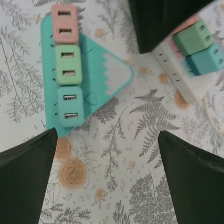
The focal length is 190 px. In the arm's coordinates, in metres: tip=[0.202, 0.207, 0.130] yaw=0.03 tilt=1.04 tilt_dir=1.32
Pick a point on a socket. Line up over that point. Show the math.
Socket: at (104, 78)
Going straight down, the gripper lands at: (71, 131)
Error right in the image ≈ 0.030 m
Error up in the image ≈ 0.069 m
Image right, in the arm's axes = (cos(yaw), sin(yaw)) = (cos(0.03), sin(0.03)) = (1.000, 0.030)
Image up, in the arm's axes = (-sin(yaw), cos(yaw)) = (-0.030, 1.000)
Move = error right · image right + error up · image up = 0.030 · (1.000, 0.030) + 0.069 · (-0.030, 1.000) = (0.028, 0.070) m
Target = tip + move = (0.202, 0.207) + (0.028, 0.070) = (0.230, 0.277) m
Length of the move = √(0.028² + 0.070²) = 0.075 m
Lined up before the move (within 0.02 m)? 0.075 ≥ 0.02, so no
